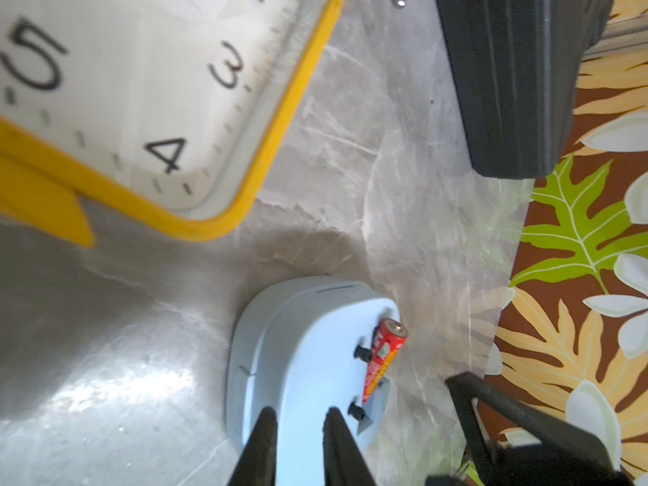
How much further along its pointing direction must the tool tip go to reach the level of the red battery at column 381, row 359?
Looks like 51 mm.
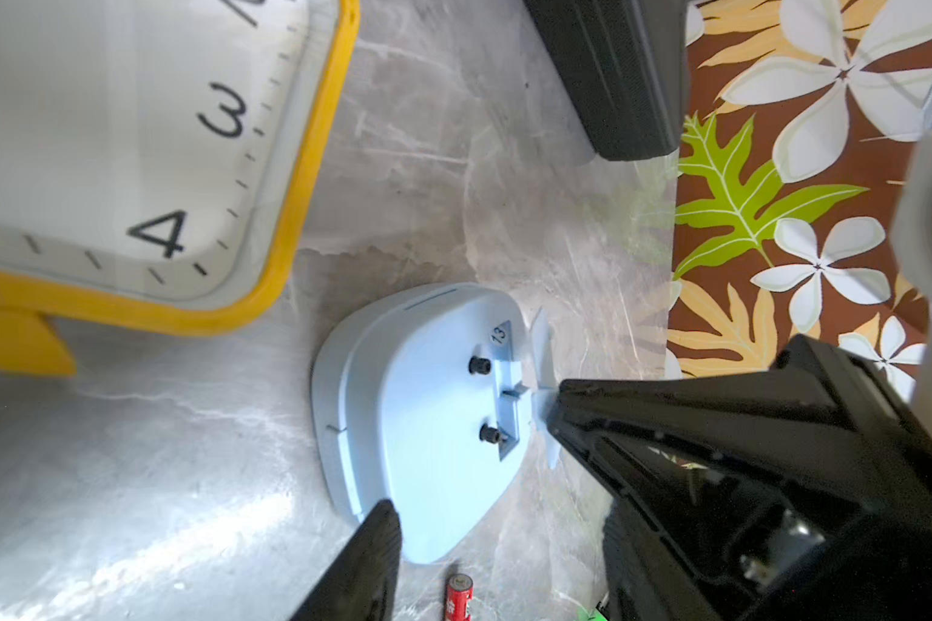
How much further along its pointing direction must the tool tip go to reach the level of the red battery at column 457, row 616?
Looks like 57 mm.
